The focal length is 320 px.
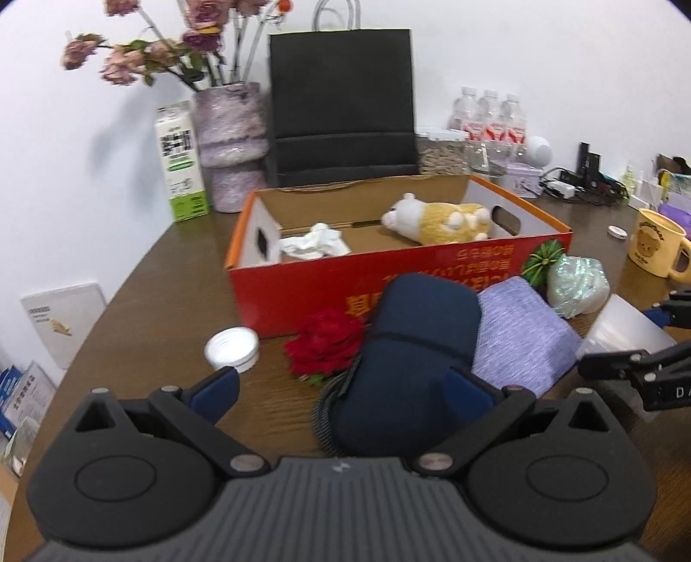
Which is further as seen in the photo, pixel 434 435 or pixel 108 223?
pixel 108 223

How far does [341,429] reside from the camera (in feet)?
0.51

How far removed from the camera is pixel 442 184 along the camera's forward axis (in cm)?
45.2

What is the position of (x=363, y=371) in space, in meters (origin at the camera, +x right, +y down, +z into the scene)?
(0.012, 0.045, 0.175)

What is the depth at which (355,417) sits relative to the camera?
0.514 ft

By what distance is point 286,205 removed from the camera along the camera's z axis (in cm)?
43.5

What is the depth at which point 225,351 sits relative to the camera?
0.23 m

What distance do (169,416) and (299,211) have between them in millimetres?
396

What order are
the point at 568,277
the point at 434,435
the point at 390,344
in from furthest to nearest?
1. the point at 568,277
2. the point at 390,344
3. the point at 434,435

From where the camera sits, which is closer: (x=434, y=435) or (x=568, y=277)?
(x=434, y=435)

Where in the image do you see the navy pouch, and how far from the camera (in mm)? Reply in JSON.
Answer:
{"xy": [410, 359], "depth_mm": 175}

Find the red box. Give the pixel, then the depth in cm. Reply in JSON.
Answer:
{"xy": [302, 285], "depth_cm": 24.3}

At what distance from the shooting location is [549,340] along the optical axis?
0.22 meters

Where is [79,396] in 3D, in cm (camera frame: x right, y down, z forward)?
(-24.0, 9.7, 20.8)

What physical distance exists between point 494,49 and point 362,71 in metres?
0.37

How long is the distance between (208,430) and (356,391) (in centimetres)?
10.7

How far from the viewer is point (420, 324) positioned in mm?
192

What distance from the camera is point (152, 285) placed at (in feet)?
1.21

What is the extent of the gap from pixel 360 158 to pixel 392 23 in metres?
0.33
